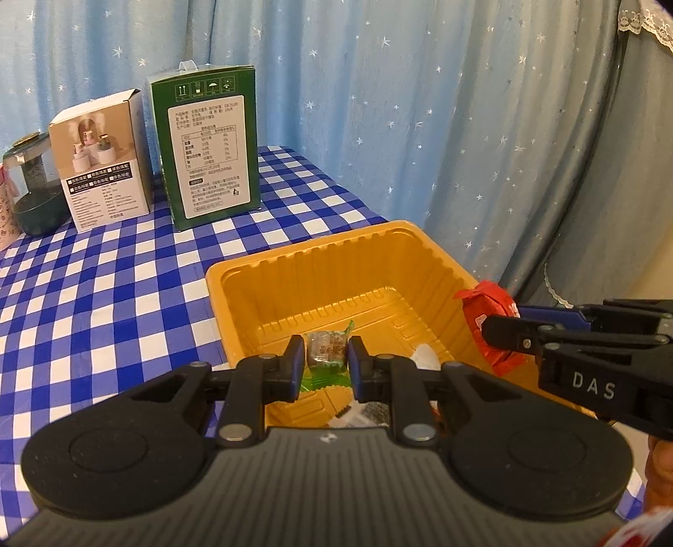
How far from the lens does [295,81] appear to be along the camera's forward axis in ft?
2.032

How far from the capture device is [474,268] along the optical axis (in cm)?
104.9

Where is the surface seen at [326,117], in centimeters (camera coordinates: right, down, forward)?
(-0.3, -34.9, 68.1)

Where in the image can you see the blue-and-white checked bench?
(105,274)

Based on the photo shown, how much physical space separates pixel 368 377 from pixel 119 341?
265 mm

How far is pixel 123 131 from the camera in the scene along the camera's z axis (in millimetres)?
331

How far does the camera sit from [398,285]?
12.95 inches

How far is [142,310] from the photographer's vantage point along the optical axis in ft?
0.921

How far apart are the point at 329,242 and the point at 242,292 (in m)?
0.089

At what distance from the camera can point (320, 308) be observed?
0.997 feet

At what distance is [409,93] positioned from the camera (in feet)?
2.193

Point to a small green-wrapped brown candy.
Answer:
(327, 345)

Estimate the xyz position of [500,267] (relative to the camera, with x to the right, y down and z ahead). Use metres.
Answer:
(0.648, 0.005, 1.052)

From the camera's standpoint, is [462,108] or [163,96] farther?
[462,108]

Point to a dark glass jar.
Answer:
(35, 194)

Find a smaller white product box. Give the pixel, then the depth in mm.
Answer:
[103,168], 345 mm

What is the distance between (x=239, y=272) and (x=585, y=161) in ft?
3.772

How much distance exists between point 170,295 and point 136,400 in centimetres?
26.5

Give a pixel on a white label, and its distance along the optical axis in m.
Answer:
[210, 147], 0.343 m

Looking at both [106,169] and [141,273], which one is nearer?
[141,273]

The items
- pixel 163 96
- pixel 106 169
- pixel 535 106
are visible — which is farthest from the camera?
pixel 535 106

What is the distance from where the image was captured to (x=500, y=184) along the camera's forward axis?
2.752 feet
